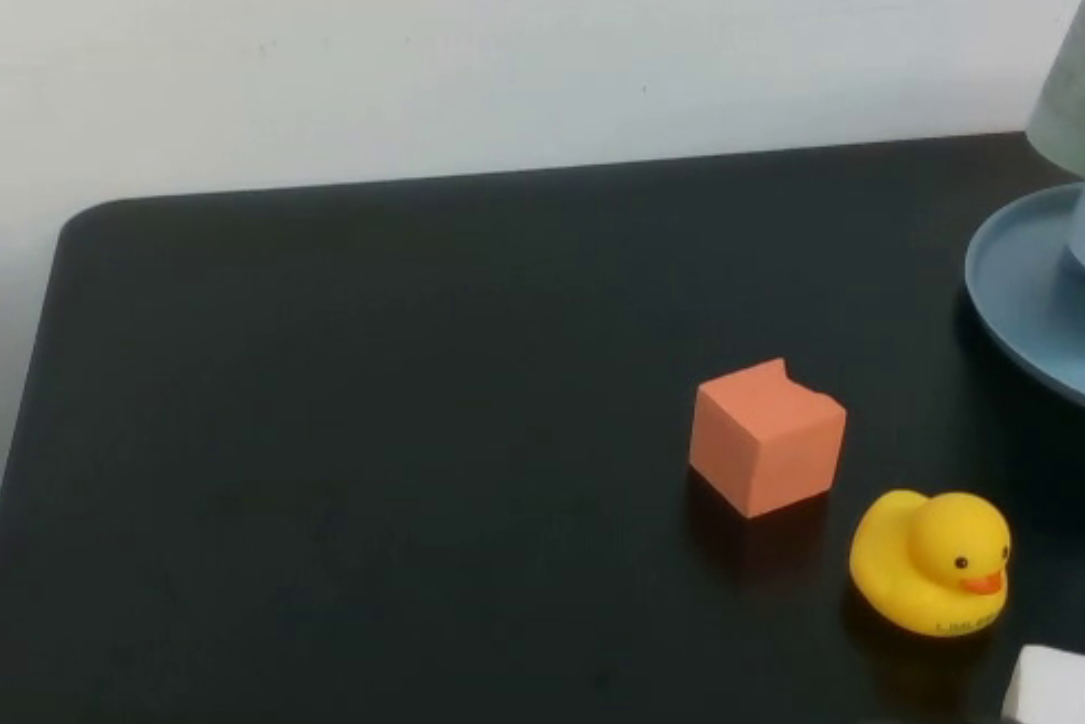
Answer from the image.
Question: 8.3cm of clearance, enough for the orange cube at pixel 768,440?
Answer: yes

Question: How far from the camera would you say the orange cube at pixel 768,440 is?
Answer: Roughly 48.6cm from the viewpoint.

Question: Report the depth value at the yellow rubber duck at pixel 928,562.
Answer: I'd say 45.2cm.

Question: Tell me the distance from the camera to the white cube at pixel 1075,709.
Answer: Estimated at 41.1cm.

